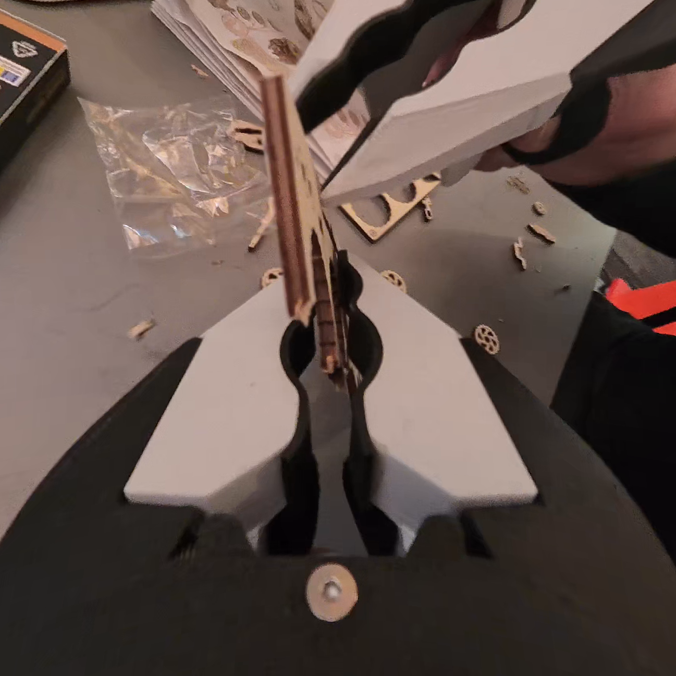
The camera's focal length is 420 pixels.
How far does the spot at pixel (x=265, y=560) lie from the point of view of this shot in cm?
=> 5.5 centimeters
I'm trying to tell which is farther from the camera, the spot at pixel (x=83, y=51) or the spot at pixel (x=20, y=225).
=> the spot at pixel (x=83, y=51)
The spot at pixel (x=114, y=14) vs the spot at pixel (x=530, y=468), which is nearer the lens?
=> the spot at pixel (x=530, y=468)
